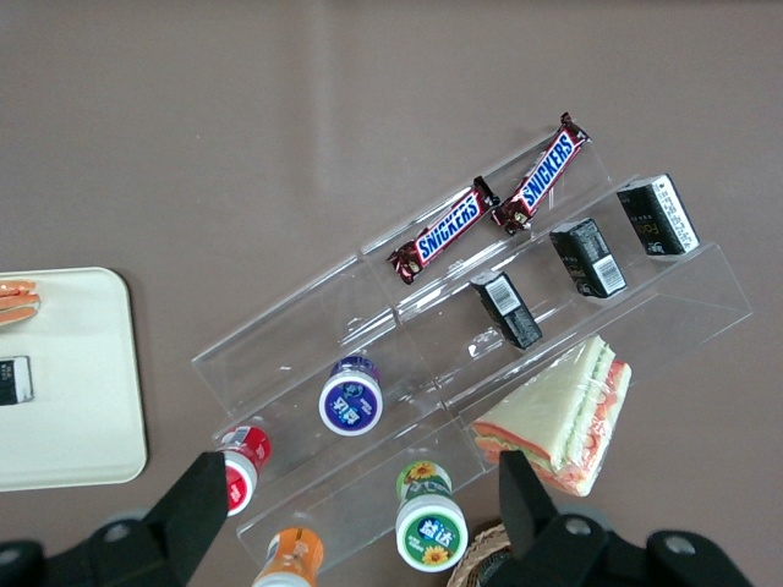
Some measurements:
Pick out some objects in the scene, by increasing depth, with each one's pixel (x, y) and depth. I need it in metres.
1. wrapped sandwich: [563, 418]; 0.352 m
2. white bottle green cap: [431, 530]; 0.360 m
3. white bottle purple cap: [351, 399]; 0.412 m
4. small black box: [581, 247]; 0.431 m
5. small black box: [504, 305]; 0.435 m
6. chocolate bar: [655, 209]; 0.435 m
7. chocolate bar: [516, 212]; 0.526 m
8. chocolate bar: [410, 258]; 0.531 m
9. small black box: [15, 378]; 0.545 m
10. brown wicker basket: [491, 547]; 0.552 m
11. white tray: [82, 424]; 0.577 m
12. clear plastic tray: [443, 362]; 0.581 m

